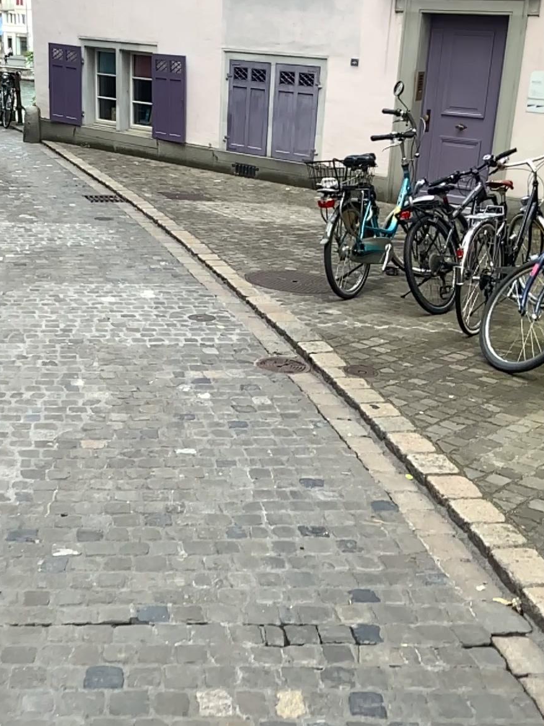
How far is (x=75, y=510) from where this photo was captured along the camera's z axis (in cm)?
346

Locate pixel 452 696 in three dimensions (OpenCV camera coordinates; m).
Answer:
(0.47, 0.86, 2.58)

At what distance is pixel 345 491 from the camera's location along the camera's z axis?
383 cm

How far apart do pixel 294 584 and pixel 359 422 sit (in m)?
1.56

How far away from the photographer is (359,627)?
288 centimetres

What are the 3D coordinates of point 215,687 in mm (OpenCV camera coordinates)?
(-145, 830, 2517)

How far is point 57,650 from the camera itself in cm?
261

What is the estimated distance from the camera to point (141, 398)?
4.65 meters

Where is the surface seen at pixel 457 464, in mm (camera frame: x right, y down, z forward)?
(755, 414, 4087)

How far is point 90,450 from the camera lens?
400 cm

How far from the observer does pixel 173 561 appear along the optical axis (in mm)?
3165

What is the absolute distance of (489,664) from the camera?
2.75 metres

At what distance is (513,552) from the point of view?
131 inches
